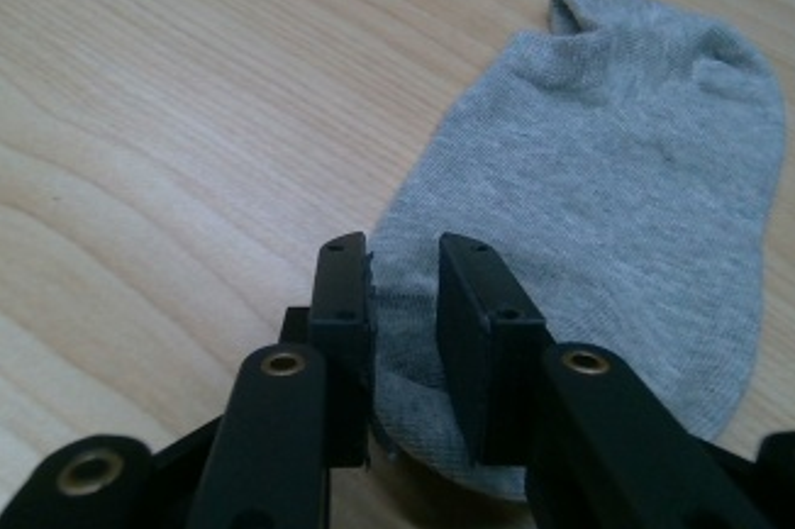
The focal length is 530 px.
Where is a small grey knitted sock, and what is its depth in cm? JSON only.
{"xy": [601, 162], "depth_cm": 13.2}
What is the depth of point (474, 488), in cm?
8.1
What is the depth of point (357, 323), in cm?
7.1
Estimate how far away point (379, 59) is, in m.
0.155
